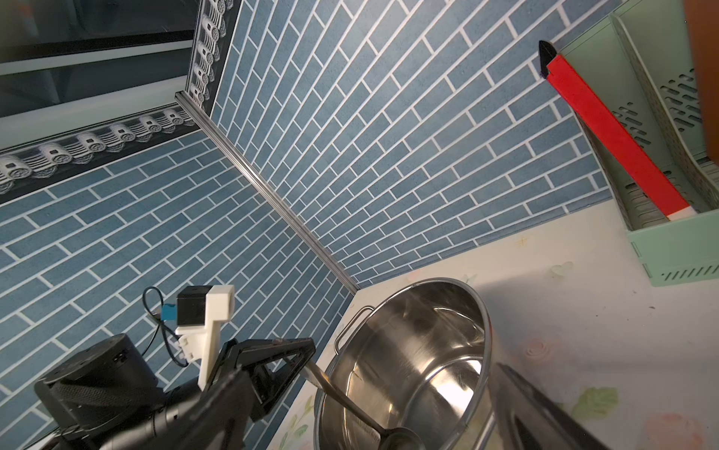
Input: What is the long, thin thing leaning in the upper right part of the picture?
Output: It is a flat red strip-like object with a black tip.
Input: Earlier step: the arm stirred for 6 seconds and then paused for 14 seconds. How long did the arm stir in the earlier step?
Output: The arm stirred for 6 seconds.
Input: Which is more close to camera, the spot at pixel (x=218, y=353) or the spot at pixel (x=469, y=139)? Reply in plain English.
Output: The spot at pixel (x=218, y=353) is closer to the camera.
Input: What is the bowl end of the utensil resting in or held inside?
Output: The steel pot.
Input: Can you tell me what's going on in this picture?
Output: A robot gripper holds a metal spoon or ladle over a shiny steel pot on a light floral surface, with blue brick-patterned walls behind and a green plastic rack to the right.
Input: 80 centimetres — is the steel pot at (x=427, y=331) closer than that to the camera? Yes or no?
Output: Yes.
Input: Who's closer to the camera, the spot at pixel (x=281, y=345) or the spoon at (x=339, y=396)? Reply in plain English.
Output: The spot at pixel (x=281, y=345) sits closer.
